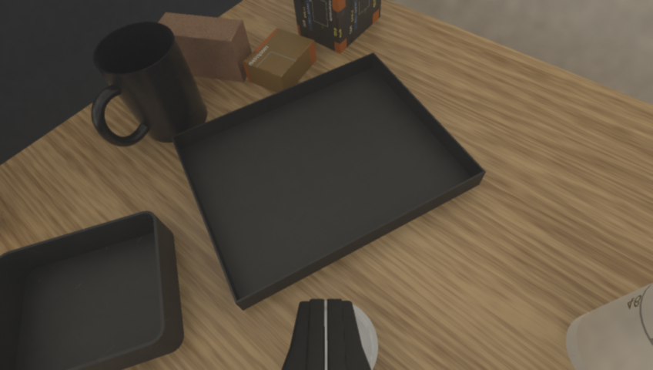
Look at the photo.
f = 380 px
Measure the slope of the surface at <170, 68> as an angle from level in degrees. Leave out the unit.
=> 90
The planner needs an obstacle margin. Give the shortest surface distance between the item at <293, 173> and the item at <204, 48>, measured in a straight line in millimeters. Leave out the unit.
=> 55
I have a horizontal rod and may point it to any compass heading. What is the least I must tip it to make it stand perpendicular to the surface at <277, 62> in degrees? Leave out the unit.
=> 90
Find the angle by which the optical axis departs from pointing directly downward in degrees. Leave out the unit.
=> 32
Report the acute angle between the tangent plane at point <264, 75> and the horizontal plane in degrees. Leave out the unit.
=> 90
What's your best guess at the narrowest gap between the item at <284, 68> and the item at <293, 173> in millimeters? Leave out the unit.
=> 11
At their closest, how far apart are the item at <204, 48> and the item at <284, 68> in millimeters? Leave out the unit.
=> 5
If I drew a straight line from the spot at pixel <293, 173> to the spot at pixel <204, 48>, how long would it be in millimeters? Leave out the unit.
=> 169
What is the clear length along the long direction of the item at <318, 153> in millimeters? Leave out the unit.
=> 223
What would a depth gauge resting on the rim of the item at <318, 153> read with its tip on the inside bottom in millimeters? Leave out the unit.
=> 19
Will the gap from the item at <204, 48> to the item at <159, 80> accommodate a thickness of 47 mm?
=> no
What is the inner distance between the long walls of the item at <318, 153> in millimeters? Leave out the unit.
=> 176
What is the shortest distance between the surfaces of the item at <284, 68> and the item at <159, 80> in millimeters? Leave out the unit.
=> 54
